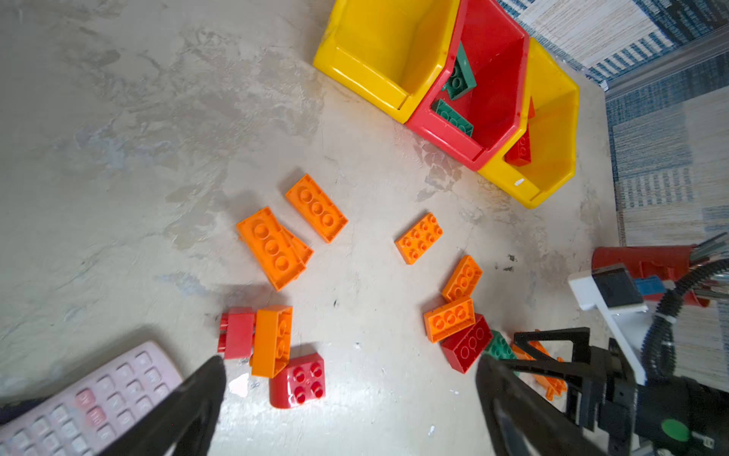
1. Which object has less sideways clearance from the picture's right border, the green studded plastic brick at (467, 125) or the orange brick at (307, 198)?
the green studded plastic brick
2. A tight bounding box around the green studded plastic brick at (467, 125) must grow to also include the orange brick at (307, 198). Which side edge has to be pushed outward, the right or left one?
left
